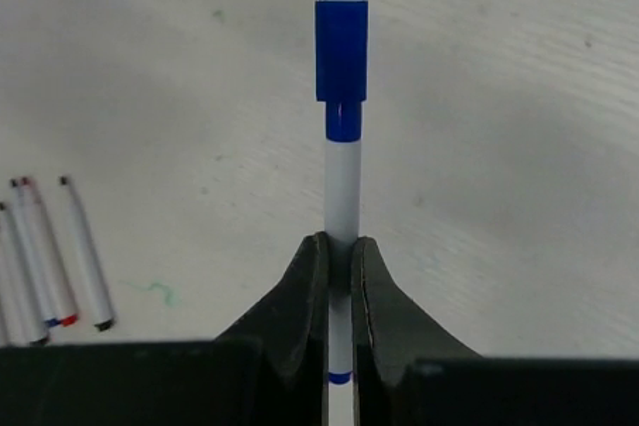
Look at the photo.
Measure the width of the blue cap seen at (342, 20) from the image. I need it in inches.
0.4 inches
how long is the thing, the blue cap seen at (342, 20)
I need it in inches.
1.3 inches
